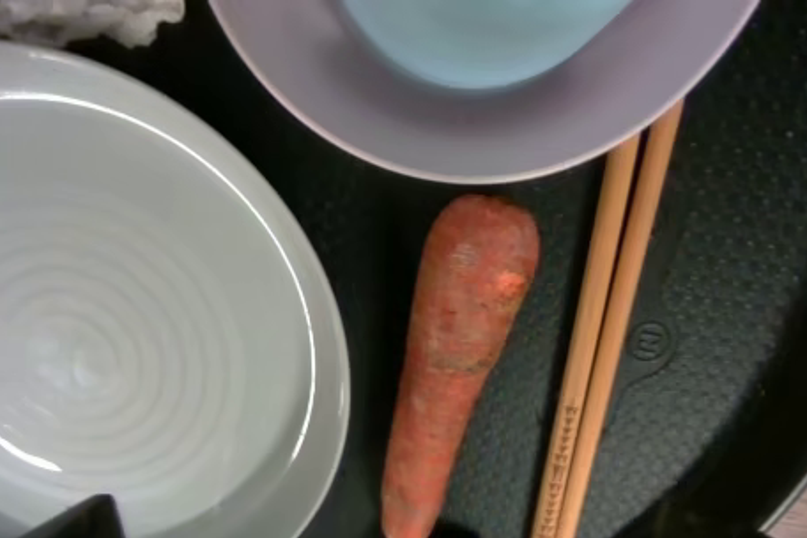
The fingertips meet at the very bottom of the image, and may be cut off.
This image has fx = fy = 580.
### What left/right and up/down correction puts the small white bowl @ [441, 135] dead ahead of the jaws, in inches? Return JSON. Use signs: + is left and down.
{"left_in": -0.5, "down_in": -2.0}

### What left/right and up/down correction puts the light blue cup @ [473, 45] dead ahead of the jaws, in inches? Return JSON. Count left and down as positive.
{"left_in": -0.8, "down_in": -2.8}

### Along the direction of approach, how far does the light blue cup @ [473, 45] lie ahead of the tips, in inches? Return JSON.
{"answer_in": 3.8}

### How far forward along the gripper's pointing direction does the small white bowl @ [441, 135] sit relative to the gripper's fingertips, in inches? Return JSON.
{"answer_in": 2.7}

